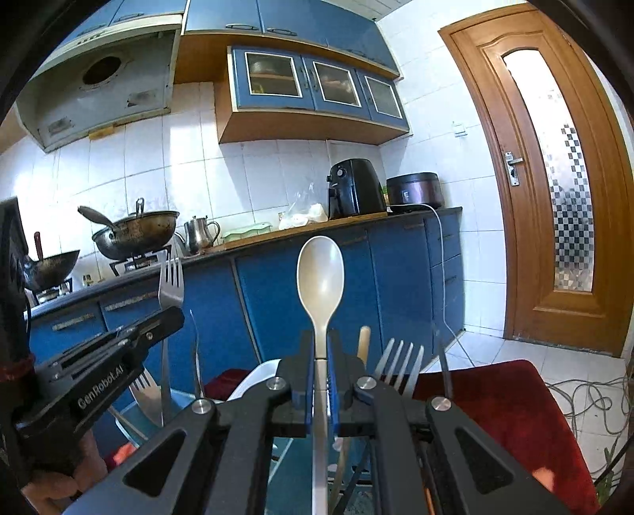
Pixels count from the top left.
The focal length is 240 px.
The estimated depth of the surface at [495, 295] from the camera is 1.14 m.
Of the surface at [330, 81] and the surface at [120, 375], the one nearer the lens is the surface at [120, 375].
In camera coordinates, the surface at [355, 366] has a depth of 0.09 m.
